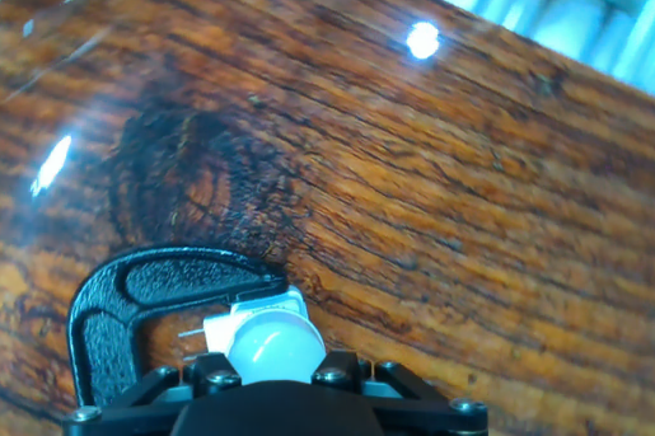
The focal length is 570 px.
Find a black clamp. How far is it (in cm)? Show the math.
Location: (120, 320)
Opposite edges: (70, 357), (233, 253)
Apparent size = √((233 − 70)² + (357 − 253)²) = 193 px
Real size ≈ 11.8 cm
Distance = focal length × real size / apparent size = 570 × 11.8 / 193 = 34.8 cm
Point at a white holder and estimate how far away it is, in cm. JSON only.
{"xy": [257, 314], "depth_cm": 28.7}
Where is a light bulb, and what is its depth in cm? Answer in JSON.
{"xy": [275, 342], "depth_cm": 27.2}
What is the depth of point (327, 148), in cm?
36.9
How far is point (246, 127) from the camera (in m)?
0.37
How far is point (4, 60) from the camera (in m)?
0.34
